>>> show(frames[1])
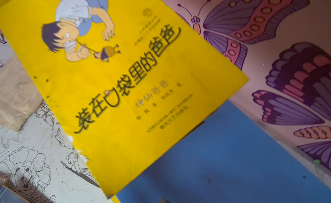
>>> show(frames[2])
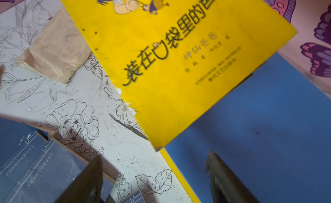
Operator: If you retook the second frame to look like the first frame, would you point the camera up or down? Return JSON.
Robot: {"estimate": "up"}
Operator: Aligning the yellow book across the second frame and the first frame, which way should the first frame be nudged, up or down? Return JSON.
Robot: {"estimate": "up"}
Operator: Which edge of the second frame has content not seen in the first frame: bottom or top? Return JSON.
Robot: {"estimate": "bottom"}
